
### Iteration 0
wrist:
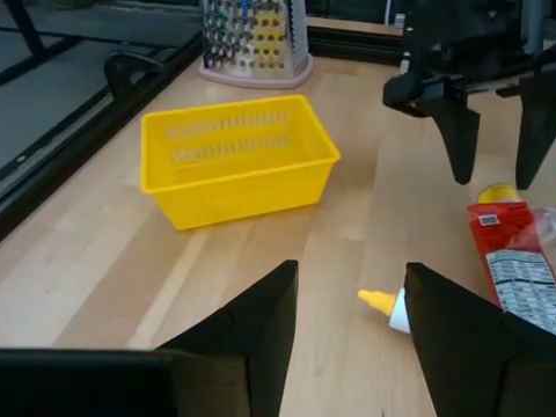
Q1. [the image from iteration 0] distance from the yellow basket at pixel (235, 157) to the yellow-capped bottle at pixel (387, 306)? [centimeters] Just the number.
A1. 22.0

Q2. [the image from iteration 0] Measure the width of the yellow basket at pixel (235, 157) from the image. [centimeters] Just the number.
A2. 15.3


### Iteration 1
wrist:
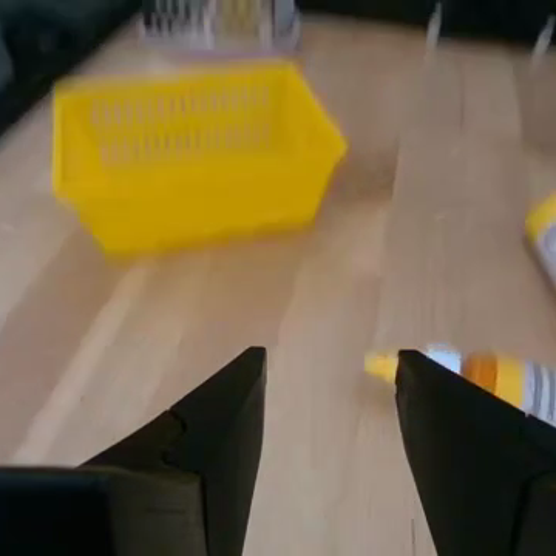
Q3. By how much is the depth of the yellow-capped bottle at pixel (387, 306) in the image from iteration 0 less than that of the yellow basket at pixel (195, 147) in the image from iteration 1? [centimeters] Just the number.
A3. 10.4

